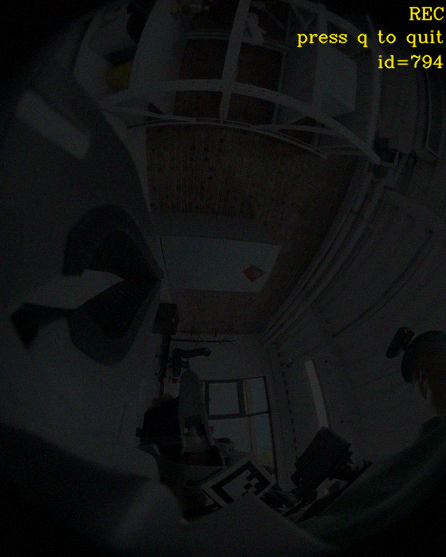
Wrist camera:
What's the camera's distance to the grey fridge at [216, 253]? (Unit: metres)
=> 0.90
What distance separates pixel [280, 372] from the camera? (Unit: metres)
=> 2.72
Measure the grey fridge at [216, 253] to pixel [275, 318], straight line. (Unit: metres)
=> 2.41
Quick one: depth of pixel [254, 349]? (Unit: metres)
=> 3.24
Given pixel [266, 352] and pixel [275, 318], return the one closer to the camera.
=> pixel [275, 318]
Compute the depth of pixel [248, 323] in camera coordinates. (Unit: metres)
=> 3.00
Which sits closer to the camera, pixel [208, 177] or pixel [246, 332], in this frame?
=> pixel [208, 177]
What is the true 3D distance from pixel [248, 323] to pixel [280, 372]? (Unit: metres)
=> 1.55
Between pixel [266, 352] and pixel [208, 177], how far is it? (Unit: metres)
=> 3.90
